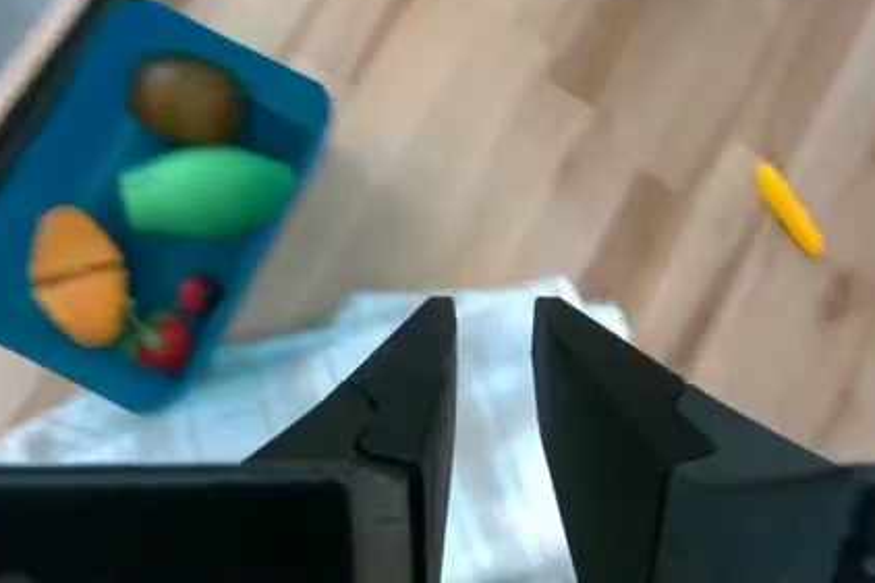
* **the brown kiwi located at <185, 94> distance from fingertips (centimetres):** 30.5
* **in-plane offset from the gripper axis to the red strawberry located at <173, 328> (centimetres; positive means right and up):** -15.7, -12.6
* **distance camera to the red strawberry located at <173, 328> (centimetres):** 36.3
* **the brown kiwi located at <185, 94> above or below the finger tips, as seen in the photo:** above
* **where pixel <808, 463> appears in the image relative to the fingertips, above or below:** below
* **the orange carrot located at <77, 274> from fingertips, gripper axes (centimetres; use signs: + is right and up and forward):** -20.5, -9.5, 22.6
